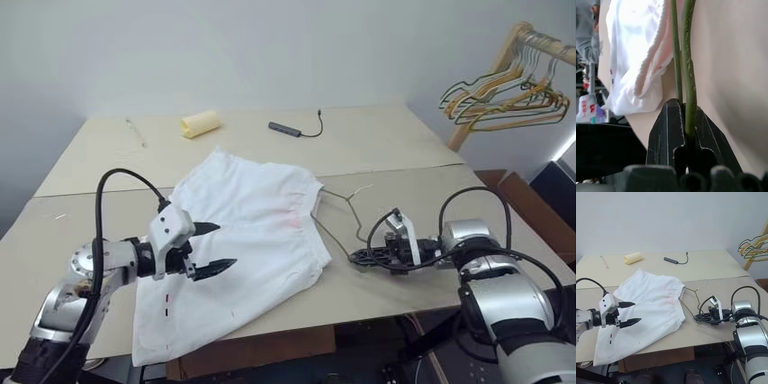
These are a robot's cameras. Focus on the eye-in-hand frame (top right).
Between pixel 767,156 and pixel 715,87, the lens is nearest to pixel 767,156.
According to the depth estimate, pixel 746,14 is 10cm from the camera.
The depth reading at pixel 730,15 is 11cm.
